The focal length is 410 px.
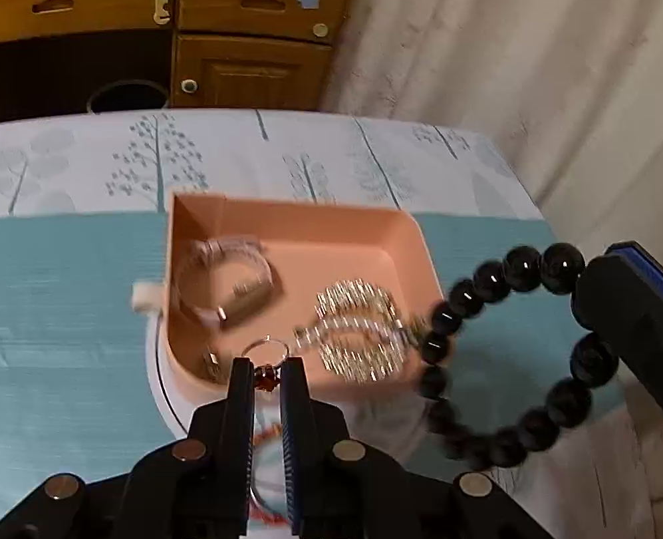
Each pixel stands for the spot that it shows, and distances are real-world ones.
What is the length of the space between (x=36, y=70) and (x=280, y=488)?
107.9 centimetres

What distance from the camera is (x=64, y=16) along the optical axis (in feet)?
1.79

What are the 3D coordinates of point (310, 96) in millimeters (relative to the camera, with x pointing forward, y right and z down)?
(891, -39, -399)

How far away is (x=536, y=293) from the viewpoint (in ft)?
1.22

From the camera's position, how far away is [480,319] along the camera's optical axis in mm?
330

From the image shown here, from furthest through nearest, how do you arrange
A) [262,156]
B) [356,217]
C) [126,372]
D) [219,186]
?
[262,156] > [219,186] > [356,217] > [126,372]

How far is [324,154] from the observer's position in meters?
0.38

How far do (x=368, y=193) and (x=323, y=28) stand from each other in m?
0.57

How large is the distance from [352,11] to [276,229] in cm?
66.9

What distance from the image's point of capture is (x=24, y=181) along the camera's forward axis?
0.873ft

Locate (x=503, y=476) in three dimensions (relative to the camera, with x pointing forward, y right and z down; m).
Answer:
(0.257, 0.134, 0.150)

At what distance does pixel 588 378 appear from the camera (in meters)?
0.10

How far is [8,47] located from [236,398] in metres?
1.06

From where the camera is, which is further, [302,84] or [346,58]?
[302,84]

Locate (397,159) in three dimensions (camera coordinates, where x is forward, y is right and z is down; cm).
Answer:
(41.5, 7.2, -11.4)

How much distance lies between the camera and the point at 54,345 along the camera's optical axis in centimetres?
21.1

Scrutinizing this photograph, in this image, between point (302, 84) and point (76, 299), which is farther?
point (302, 84)

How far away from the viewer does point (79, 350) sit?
216mm

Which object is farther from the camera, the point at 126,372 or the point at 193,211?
the point at 193,211

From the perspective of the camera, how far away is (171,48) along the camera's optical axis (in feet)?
2.32

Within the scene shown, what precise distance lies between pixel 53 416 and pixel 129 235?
0.467ft

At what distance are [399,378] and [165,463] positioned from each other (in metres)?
0.17

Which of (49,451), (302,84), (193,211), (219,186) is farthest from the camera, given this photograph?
(302,84)
